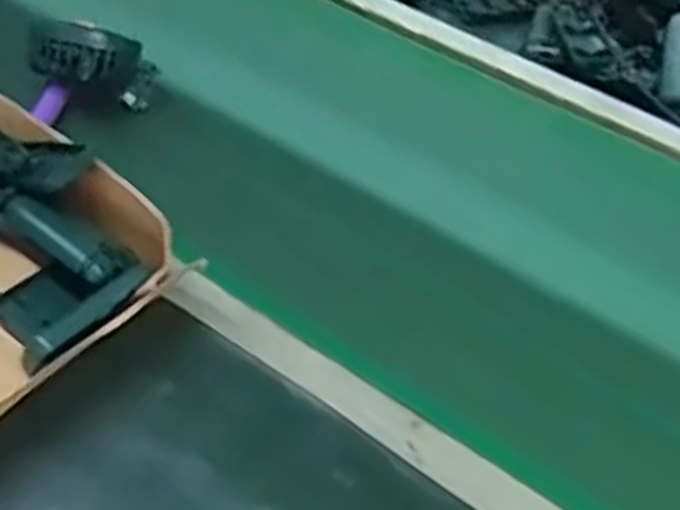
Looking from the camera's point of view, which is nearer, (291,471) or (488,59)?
(291,471)

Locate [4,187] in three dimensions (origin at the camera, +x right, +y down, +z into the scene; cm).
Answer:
(-21.3, -4.3, 57.6)

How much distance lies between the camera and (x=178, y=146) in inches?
30.93

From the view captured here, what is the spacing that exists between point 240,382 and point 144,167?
309 mm

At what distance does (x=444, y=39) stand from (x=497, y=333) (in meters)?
0.28

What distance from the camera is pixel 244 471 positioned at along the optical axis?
49.9cm

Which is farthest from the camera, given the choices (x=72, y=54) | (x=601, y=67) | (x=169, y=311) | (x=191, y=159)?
(x=601, y=67)

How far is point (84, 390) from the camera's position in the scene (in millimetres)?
530

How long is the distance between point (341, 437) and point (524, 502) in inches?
4.31

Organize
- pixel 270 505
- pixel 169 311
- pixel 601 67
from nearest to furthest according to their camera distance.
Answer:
pixel 270 505 → pixel 169 311 → pixel 601 67

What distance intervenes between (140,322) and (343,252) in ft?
1.06

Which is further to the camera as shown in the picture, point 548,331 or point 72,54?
point 548,331

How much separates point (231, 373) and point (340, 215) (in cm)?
32.3

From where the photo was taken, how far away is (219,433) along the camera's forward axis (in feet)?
1.68

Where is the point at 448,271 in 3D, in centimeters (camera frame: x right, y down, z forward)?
(10.0, 1.7, 89.8)

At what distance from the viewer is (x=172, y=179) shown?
0.80 meters

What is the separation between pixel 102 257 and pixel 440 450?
0.23 meters

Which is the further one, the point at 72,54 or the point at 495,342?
the point at 495,342

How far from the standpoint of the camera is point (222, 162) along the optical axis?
2.611 feet

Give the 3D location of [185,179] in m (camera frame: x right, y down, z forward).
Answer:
(-0.133, -0.065, 0.797)

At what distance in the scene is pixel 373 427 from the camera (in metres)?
0.54

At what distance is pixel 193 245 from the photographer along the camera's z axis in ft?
2.70

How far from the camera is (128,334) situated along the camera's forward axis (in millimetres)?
561
